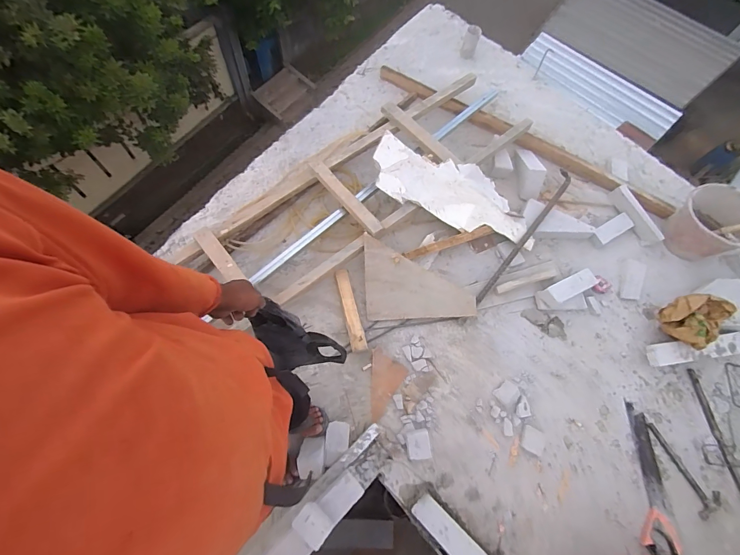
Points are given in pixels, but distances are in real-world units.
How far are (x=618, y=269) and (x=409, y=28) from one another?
158.8 cm

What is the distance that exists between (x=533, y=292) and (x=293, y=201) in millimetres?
1006

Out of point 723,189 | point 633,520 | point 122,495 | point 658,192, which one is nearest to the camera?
point 122,495

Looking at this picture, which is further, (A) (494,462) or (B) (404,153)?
(B) (404,153)

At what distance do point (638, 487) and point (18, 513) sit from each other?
1568mm

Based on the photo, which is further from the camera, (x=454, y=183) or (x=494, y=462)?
(x=454, y=183)

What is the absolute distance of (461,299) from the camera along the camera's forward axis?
134.6cm

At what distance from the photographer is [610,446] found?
1234mm

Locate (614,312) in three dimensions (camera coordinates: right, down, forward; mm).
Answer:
(953, 135, 1426)

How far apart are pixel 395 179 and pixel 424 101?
515 mm

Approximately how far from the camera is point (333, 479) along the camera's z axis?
109.6 cm

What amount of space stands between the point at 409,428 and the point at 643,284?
3.601ft

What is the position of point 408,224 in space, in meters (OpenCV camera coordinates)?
(0.162, -0.223, 1.536)

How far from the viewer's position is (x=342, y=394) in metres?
1.27

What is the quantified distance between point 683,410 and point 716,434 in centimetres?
11.5

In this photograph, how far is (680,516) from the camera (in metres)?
1.15

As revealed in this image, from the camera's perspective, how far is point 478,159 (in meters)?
1.56

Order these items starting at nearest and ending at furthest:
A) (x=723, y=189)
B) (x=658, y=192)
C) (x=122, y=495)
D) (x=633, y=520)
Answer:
(x=122, y=495) < (x=633, y=520) < (x=723, y=189) < (x=658, y=192)

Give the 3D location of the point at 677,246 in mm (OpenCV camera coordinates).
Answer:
(1227, -123, 1464)

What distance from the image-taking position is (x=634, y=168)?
65.59 inches

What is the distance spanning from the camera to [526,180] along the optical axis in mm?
1576

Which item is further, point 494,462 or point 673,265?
point 673,265

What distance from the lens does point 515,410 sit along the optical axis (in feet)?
4.14
